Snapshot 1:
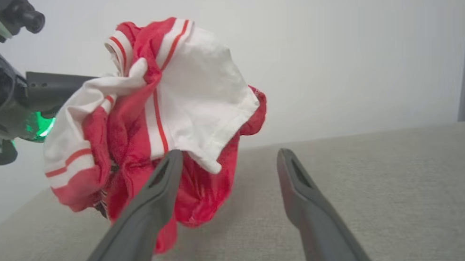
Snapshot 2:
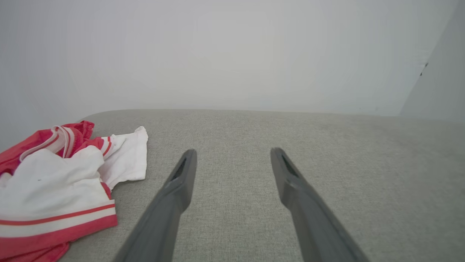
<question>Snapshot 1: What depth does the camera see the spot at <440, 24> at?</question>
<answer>43.5 centimetres</answer>
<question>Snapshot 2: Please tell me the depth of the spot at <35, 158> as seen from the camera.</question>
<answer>19.8 centimetres</answer>
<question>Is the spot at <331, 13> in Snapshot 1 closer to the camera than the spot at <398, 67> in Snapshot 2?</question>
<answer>yes</answer>
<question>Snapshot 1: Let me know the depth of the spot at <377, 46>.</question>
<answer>47.5 centimetres</answer>
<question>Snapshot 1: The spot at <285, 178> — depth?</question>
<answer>9.6 centimetres</answer>
